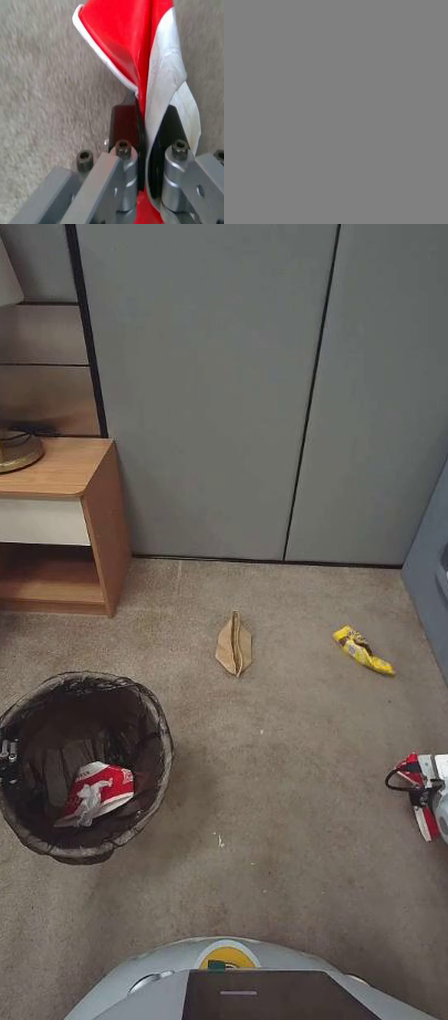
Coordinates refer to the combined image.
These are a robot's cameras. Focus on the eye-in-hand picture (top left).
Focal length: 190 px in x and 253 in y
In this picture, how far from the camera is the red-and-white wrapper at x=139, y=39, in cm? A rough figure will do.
The camera is 12 centimeters from the red-and-white wrapper at x=139, y=39.
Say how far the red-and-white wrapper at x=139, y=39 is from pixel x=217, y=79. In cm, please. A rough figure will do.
It comes to 8 centimeters.
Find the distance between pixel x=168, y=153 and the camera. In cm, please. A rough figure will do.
About 9 centimeters.
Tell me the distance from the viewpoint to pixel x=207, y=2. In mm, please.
Looks like 154 millimeters.
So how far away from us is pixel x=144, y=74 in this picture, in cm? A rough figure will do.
Pixel x=144, y=74 sits about 12 centimeters away.
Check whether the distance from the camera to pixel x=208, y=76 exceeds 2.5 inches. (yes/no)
Yes.
